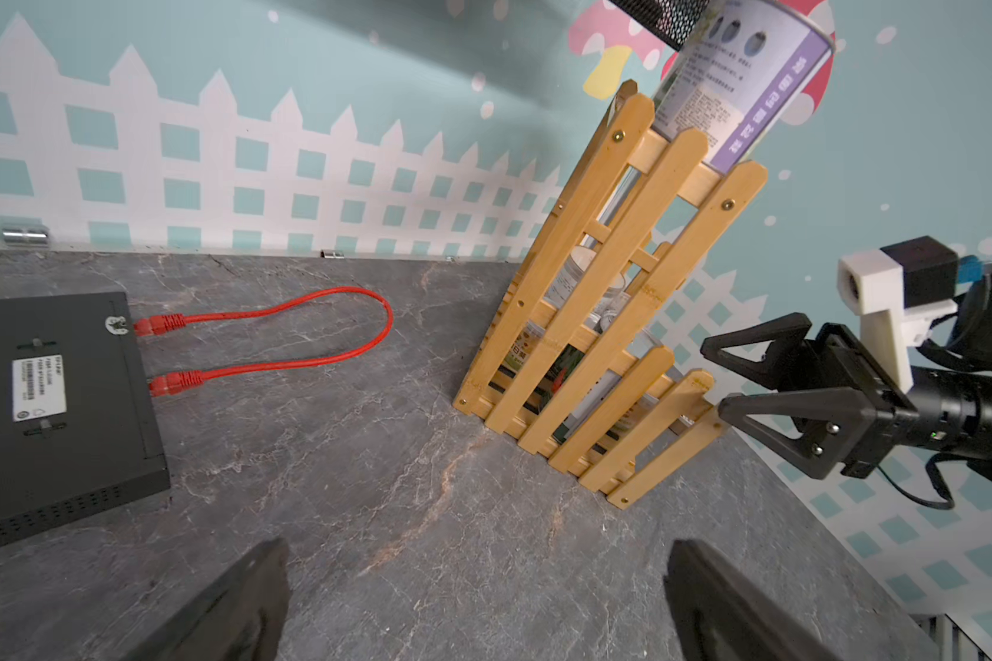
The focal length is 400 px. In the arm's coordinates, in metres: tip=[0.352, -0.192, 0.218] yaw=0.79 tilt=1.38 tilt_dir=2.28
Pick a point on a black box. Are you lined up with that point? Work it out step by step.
Black box: at (22, 460)
Spot straight below the gripper: below the image
Error right in the image ≈ -0.198 m
Error up in the image ≈ 0.089 m
Image right, in the arm's axes = (cos(yaw), sin(yaw)) = (cos(0.79), sin(0.79)) = (0.704, 0.710)
Image up, in the arm's axes = (-sin(yaw), cos(yaw)) = (-0.710, 0.704)
Move = error right · image right + error up · image up = -0.198 · (0.704, 0.710) + 0.089 · (-0.710, 0.704) = (-0.203, -0.078) m
Target = tip + move = (0.352, -0.192) + (-0.203, -0.078) = (0.149, -0.270) m
Length of the move = √((-0.203)² + (-0.078)²) = 0.217 m
Lined up (within 0.02 m)? 0.217 ≥ 0.02, so no
